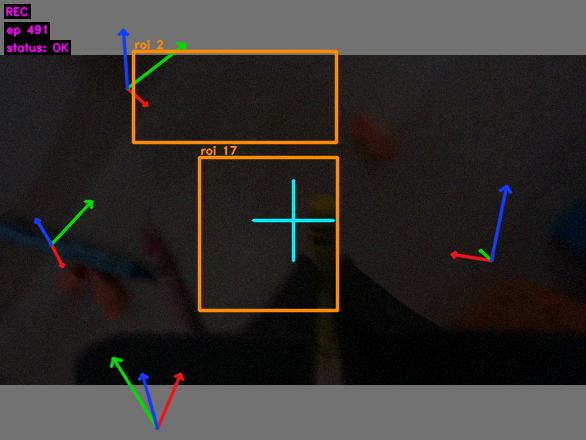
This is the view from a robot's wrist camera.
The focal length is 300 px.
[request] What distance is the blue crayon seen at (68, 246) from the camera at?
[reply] Approx. 0.136 m
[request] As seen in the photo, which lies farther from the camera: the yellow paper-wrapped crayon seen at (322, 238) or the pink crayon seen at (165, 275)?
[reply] The pink crayon
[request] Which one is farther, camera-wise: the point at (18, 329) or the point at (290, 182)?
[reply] The point at (18, 329)
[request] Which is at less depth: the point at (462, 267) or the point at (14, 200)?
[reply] The point at (14, 200)
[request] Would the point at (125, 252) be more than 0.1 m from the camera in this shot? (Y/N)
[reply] Y
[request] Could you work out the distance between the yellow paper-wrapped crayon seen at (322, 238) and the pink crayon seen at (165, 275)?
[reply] Approx. 0.093 m
